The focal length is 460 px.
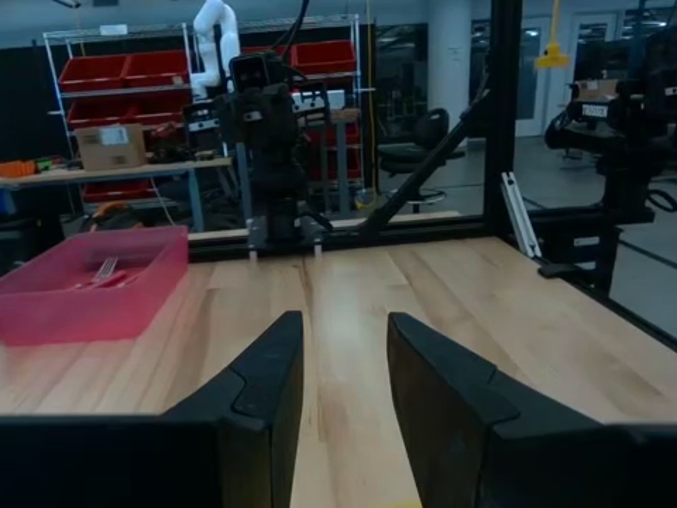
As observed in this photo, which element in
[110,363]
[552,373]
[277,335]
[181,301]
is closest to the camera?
[277,335]

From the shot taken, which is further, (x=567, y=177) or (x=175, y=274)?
(x=567, y=177)

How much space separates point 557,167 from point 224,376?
581.0 centimetres

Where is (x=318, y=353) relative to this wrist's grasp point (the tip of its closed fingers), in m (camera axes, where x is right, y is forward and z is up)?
(-0.026, 0.357, -0.082)

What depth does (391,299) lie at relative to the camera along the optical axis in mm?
575

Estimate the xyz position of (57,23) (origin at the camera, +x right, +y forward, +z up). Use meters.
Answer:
(-2.641, 4.122, 2.163)

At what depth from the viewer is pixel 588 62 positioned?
496.9 cm

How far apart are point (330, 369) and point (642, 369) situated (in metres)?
0.28

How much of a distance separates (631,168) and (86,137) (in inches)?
105.64

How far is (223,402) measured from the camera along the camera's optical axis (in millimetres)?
61

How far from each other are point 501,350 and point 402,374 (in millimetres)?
397

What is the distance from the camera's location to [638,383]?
0.40 metres

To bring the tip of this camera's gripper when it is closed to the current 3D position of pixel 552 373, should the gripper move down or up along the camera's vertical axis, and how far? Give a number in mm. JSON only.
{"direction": "down", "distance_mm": 87}

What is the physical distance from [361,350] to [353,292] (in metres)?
0.15

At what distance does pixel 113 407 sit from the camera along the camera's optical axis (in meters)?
0.39

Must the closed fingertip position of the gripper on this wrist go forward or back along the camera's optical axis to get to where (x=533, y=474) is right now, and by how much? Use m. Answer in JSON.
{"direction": "back", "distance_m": 0.058}

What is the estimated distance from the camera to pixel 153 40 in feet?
13.63

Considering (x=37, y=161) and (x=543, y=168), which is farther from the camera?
(x=543, y=168)

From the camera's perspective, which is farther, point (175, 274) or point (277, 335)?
point (175, 274)

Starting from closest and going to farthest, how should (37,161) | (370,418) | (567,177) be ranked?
(370,418) → (37,161) → (567,177)

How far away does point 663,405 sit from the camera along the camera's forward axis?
371 mm

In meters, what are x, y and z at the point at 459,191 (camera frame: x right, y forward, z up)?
(0.972, 3.772, 0.510)

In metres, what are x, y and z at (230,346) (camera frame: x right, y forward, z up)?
(-0.118, 0.488, -0.100)

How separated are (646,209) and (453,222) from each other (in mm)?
324

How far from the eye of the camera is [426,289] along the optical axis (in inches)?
23.50

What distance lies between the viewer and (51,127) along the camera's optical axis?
13.741 feet

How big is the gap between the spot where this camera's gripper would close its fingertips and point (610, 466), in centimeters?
7.1
